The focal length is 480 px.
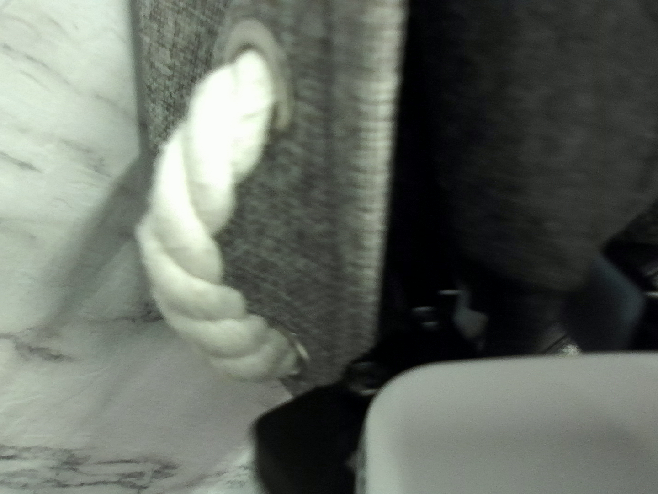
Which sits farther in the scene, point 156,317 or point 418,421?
point 156,317

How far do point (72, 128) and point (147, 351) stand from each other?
0.110 m

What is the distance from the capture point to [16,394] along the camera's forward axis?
0.628 feet

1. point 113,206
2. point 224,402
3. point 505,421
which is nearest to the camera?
point 505,421

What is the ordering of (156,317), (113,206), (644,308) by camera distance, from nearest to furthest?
(644,308)
(113,206)
(156,317)

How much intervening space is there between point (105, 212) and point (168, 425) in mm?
137

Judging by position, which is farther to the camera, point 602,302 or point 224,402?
point 224,402

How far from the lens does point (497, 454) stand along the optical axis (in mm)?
65

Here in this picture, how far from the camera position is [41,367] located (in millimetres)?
192

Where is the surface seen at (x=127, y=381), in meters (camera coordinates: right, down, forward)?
(-0.094, 0.063, 0.222)

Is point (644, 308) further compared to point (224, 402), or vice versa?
point (224, 402)

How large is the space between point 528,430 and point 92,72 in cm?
15.0

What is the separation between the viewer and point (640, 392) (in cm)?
7.4

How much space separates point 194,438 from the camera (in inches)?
10.83

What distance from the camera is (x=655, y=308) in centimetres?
12.0

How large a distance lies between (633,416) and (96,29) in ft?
0.523

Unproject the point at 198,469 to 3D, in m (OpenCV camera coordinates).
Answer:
(-0.080, 0.136, 0.292)

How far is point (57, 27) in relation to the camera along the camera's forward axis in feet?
0.442

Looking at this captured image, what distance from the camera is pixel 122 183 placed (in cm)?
17.0

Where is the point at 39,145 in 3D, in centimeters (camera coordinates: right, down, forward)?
(-9.1, -3.2, 14.8)

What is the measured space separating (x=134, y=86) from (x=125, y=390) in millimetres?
143

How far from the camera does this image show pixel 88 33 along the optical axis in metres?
0.140

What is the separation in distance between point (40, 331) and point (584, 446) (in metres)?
0.187
